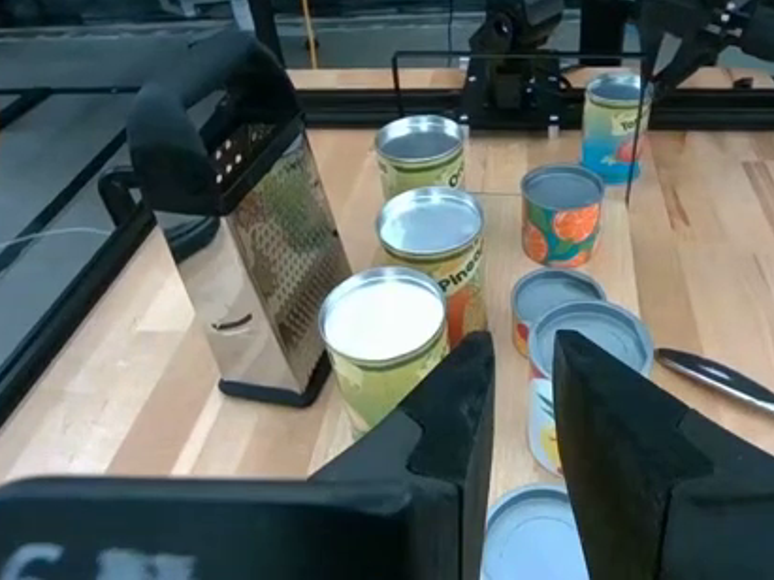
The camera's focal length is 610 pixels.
Query: Would the centre of the photo get closer to the steel box grater if the steel box grater were nudged slightly leftward?
Result: No
Query: Scanning the photo from its right edge to its left, does the centre come after or before the steel box grater?
Result: Before
